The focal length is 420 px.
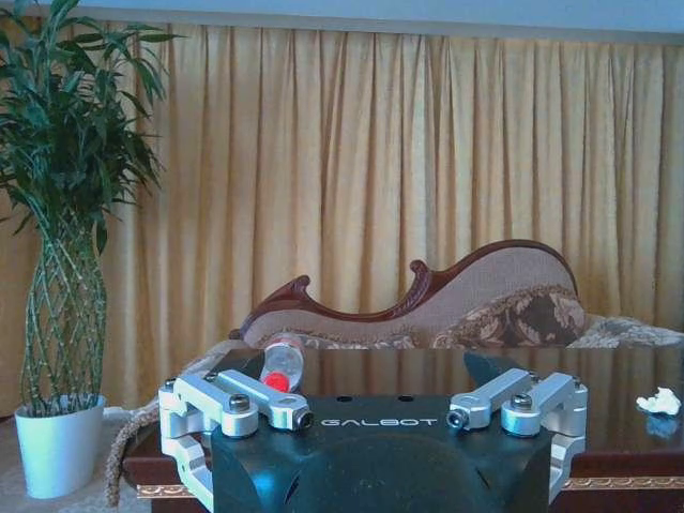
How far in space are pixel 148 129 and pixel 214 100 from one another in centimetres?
42.2

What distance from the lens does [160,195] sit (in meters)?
2.487

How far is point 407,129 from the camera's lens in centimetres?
258.7

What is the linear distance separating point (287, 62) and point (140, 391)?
2.140 meters

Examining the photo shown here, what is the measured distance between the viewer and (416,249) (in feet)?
8.350

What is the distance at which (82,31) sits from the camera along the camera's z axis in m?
2.345

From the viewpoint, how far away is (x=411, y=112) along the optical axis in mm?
2585

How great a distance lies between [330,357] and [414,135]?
206.6cm

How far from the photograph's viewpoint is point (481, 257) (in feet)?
6.834

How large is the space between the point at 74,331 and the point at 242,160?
127.8cm

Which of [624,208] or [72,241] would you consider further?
[624,208]

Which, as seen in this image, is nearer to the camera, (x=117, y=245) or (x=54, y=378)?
(x=54, y=378)

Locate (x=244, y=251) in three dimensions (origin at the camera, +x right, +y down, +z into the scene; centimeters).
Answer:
(-58.0, -3.2, 252.0)

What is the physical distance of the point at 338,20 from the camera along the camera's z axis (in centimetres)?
248.0

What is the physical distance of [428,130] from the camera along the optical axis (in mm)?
2591

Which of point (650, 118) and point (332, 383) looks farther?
point (650, 118)

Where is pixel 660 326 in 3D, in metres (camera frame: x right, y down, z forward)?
(2.047, 0.447, 2.669)

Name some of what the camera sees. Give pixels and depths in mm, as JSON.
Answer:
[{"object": "white scrap", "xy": [660, 402], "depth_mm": 511}]
